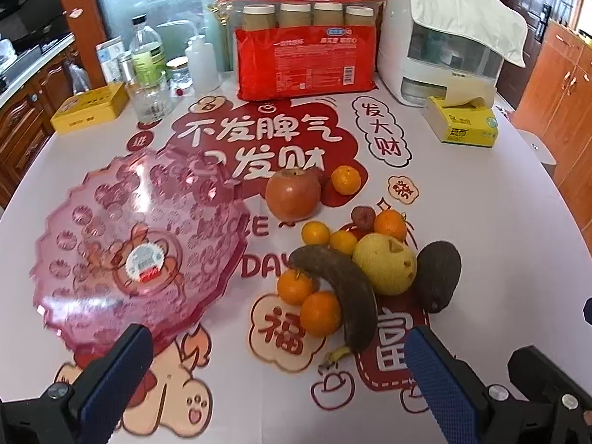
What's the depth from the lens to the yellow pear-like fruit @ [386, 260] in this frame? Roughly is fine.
11 in.
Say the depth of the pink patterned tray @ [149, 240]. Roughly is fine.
15 in.
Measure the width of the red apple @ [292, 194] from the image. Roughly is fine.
3 in.
